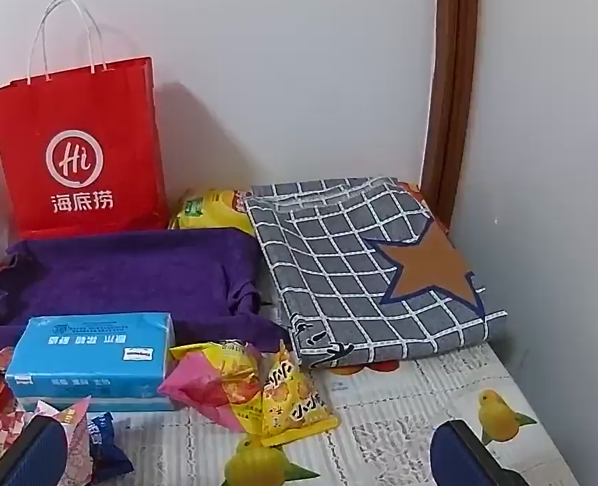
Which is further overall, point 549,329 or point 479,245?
point 479,245

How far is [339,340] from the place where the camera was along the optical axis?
1.359 ft

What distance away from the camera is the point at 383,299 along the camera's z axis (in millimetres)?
502

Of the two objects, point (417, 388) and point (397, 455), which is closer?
point (397, 455)

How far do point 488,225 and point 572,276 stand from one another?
202 millimetres

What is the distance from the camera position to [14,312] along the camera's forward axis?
0.448 meters

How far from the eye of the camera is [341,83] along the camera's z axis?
2.209 ft

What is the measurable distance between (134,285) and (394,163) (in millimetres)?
493

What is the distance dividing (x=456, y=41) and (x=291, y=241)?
0.441m

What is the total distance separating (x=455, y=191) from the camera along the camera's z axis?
0.739 meters

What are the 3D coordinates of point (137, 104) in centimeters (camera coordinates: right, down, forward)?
(-19.7, -18.1, 49.7)

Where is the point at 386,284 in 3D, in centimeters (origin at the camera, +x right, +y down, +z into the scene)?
(10.9, 5.0, 52.6)

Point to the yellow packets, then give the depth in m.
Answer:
(289, 398), 0.342 m

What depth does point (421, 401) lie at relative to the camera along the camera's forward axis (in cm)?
39.4

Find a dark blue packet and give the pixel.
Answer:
[108, 443]

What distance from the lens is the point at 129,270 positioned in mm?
552

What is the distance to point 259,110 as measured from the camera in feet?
2.182

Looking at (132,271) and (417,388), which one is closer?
(417,388)

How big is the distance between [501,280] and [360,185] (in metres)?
0.267
